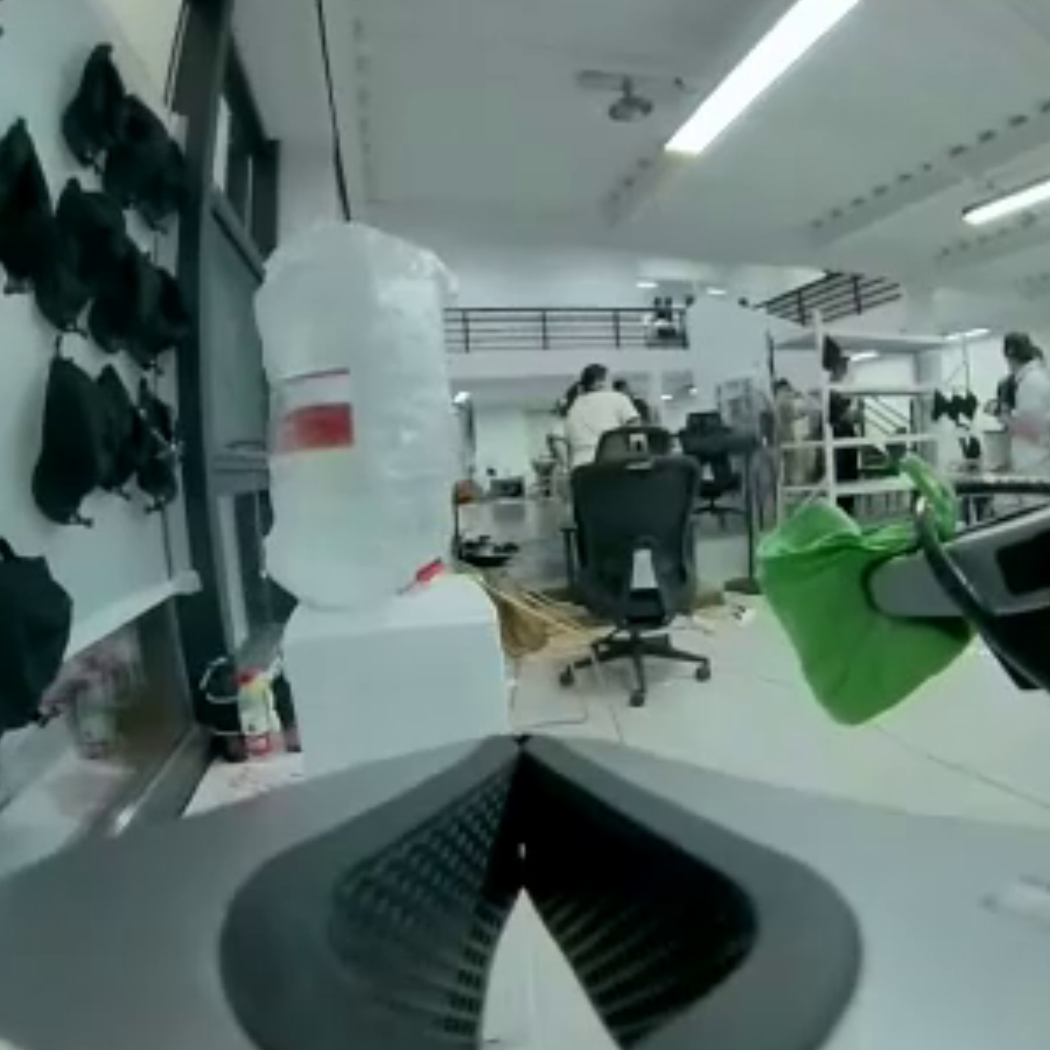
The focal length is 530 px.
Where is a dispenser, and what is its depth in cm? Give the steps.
Position in the image: (390, 677)
Opposite edges: (296, 694), (501, 649)
Apparent size = sqrt((501 - 296)**2 + (694 - 649)**2) = 210 px
True size ~ 25.9 cm
Depth = focal length * true size / apparent size = 530 * 25.9 / 210 = 65.4 cm
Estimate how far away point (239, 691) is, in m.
1.061
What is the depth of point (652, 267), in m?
4.765
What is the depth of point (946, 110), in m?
2.122
